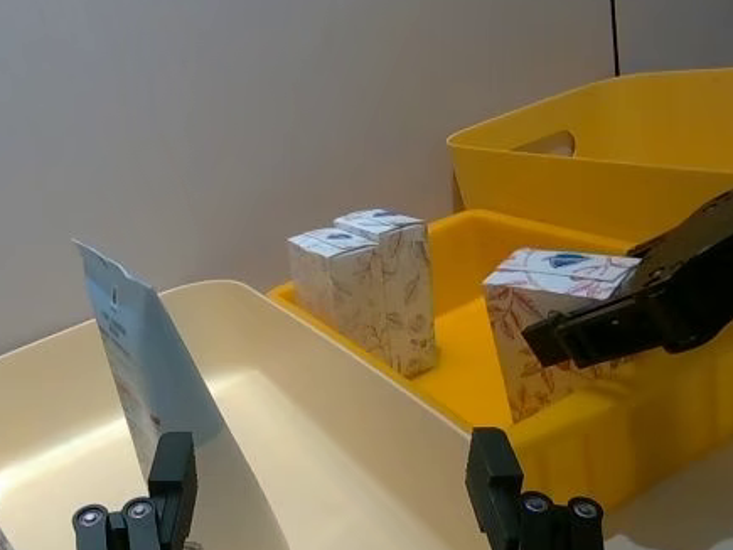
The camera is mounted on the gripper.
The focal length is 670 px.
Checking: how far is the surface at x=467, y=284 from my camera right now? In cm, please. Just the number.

51.3

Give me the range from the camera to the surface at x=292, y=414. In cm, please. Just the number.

41.9

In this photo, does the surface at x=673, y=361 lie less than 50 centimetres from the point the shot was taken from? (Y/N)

Y

